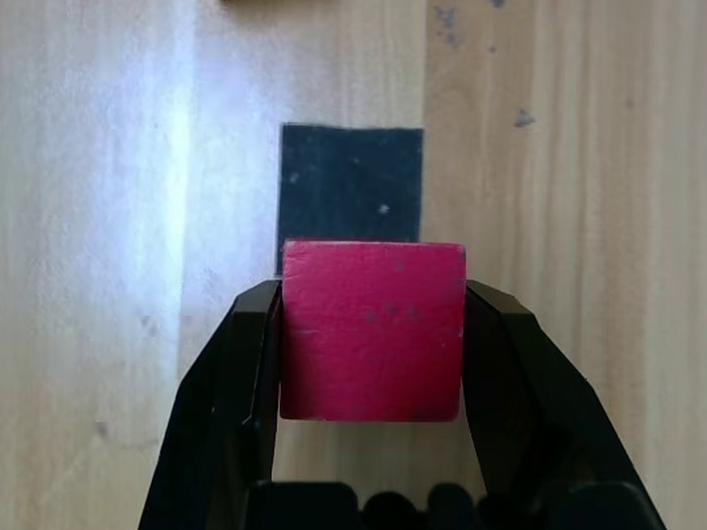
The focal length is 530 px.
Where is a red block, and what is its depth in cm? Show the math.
Location: (373, 309)
Edges: (284, 330), (463, 333)
Size in pixels = √((463 − 284)² + (333 − 330)²) = 179 px
Actual size ≈ 4.0 cm
Depth = focal length × actual size ÷ size in pixels = 530 × 4.0 ÷ 179 = 11.8 cm
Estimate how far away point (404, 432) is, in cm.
18.2
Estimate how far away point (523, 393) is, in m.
0.091
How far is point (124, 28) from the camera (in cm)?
18.2
